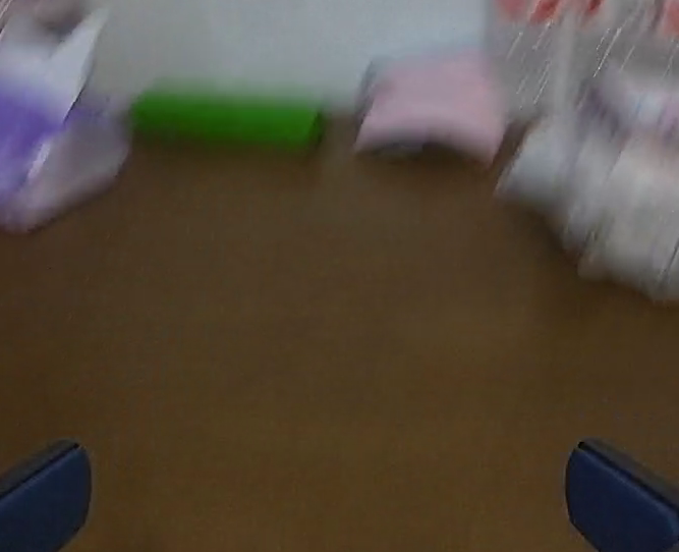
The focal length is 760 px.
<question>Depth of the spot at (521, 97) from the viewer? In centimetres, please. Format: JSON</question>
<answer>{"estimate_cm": 65.1}</answer>
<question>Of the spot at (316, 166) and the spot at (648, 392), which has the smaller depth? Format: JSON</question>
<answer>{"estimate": "spot at (648, 392)"}</answer>
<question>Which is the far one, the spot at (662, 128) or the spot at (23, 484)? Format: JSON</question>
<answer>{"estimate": "spot at (662, 128)"}</answer>
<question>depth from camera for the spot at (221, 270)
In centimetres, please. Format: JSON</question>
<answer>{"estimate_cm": 43.7}</answer>
